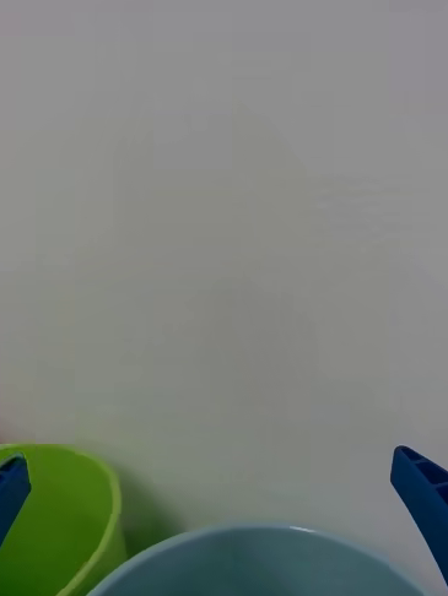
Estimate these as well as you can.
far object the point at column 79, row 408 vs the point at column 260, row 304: The point at column 79, row 408
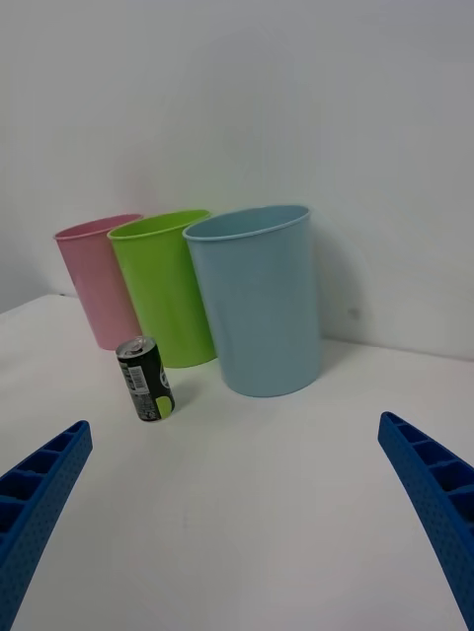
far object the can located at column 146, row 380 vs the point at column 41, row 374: The point at column 41, row 374
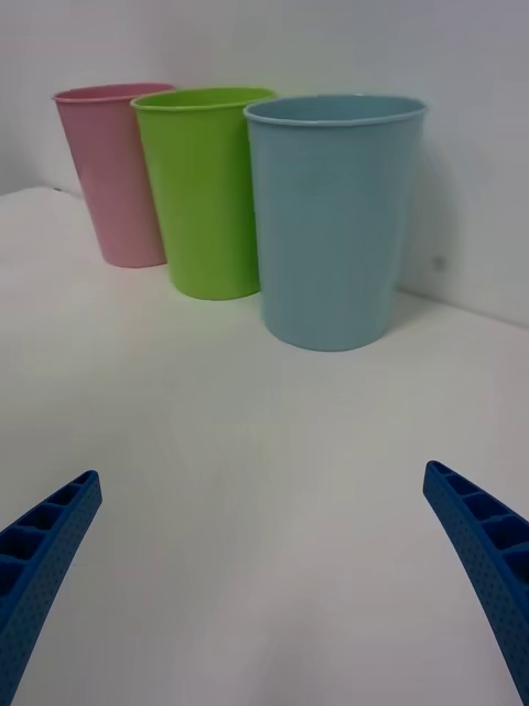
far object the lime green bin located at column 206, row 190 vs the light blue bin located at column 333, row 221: The lime green bin
